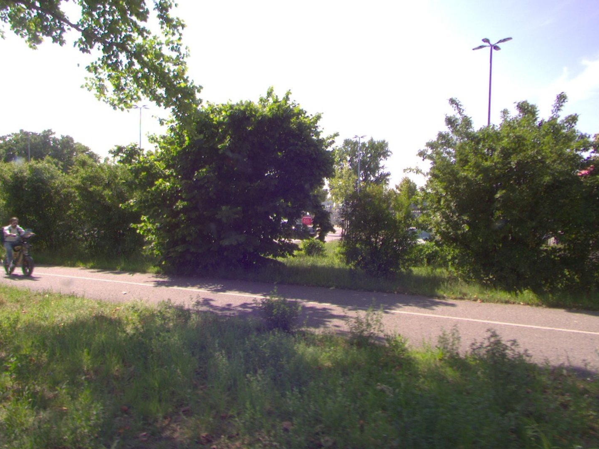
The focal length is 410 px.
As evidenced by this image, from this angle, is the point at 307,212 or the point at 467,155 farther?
the point at 307,212

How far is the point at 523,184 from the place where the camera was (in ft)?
28.6

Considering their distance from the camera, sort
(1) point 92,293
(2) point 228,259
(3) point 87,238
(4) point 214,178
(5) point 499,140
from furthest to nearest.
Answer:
(3) point 87,238
(2) point 228,259
(4) point 214,178
(5) point 499,140
(1) point 92,293

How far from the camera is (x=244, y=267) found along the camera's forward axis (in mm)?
12108

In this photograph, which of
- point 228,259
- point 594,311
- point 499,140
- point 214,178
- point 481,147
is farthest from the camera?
point 228,259

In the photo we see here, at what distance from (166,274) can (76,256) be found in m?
6.75

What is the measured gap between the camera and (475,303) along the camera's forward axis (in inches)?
313

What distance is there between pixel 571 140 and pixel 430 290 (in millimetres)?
3889

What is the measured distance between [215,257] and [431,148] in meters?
6.29

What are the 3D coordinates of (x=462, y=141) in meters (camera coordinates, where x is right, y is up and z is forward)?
(3.83, 1.89, 9.99)

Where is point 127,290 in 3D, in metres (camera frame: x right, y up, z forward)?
(-3.80, -1.39, 8.83)

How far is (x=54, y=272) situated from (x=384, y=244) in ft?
32.1

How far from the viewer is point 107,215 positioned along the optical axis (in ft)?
48.6

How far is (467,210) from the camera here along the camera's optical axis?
898 cm

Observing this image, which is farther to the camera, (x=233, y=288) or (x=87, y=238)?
(x=87, y=238)

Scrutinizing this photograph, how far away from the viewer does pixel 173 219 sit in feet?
36.8

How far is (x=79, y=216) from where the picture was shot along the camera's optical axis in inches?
654

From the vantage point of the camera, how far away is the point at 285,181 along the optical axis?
553 inches

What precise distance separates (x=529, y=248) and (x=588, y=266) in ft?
4.31

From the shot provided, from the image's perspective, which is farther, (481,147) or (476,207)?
(481,147)

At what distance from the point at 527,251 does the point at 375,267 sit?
3.20 metres

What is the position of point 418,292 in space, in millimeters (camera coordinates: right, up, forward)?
(2480, -1377, 8818)

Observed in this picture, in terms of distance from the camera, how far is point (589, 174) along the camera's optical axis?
940 cm
